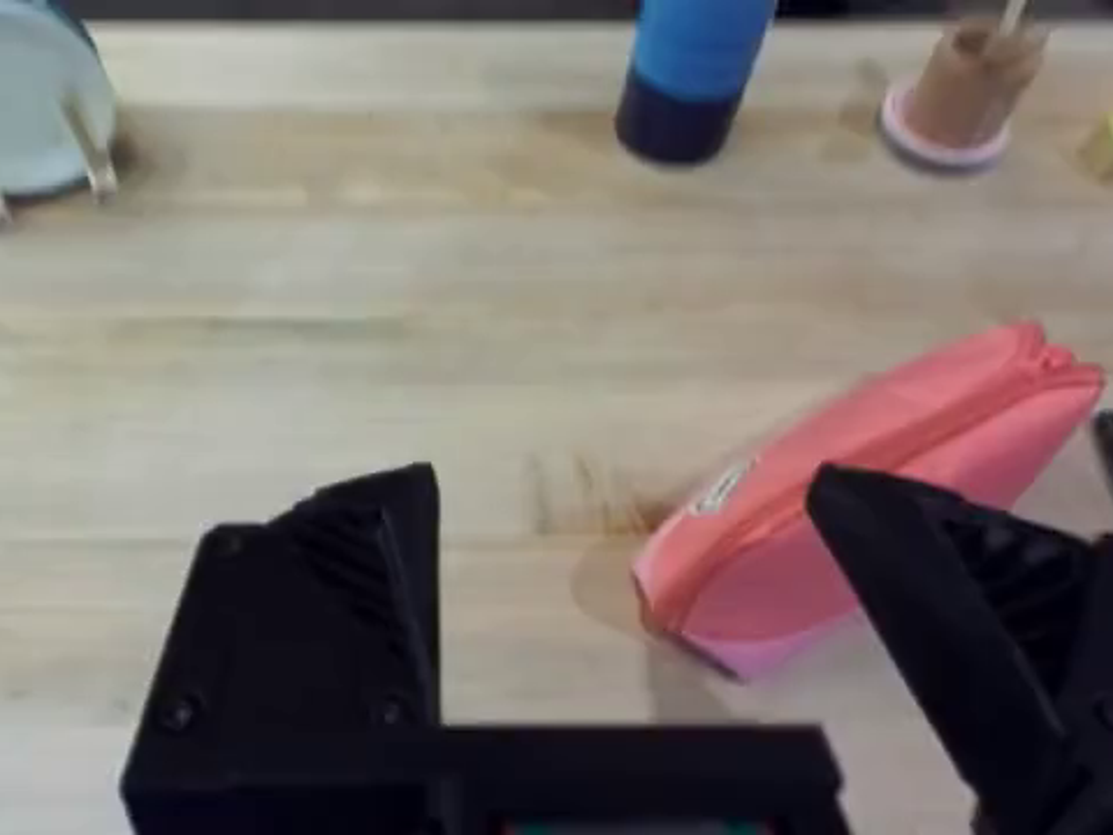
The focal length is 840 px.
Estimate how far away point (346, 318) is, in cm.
49.3
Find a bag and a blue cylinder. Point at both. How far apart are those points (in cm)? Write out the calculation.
Bag: pixel (963, 420), depth ≈ 36.2 cm
Blue cylinder: pixel (701, 35), depth ≈ 47.3 cm
Gap across the image ≈ 23.0 cm
Depth gap = 47.3 - 36.2 = 11.1 cm
Distance = sqrt(gap across the image^2 + depth gap^2) = sqrt(23.0^2 + 11.1^2) = 25.5 cm
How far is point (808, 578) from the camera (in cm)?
34.7
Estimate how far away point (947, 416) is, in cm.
36.3
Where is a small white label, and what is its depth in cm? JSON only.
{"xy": [710, 499], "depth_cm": 39.0}
